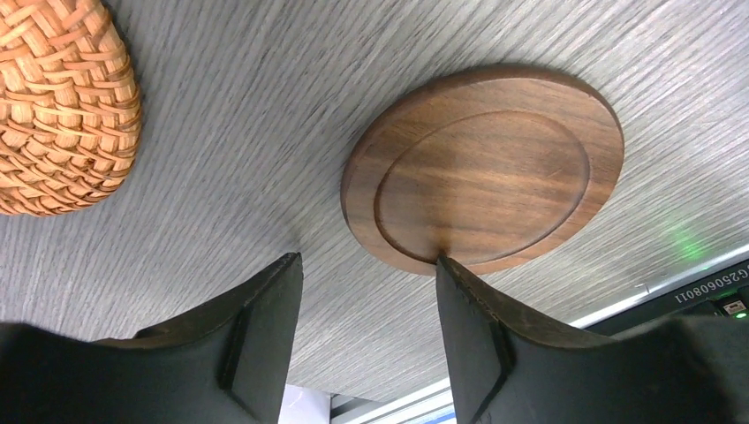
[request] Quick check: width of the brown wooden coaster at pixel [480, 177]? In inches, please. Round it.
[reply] Approx. 3 in
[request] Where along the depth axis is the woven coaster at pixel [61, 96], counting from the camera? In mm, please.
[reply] Approx. 92 mm
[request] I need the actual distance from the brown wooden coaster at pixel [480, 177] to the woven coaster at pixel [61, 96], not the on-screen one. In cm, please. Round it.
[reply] Approx. 12 cm
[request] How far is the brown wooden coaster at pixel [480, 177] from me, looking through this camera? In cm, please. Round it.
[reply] Approx. 12 cm
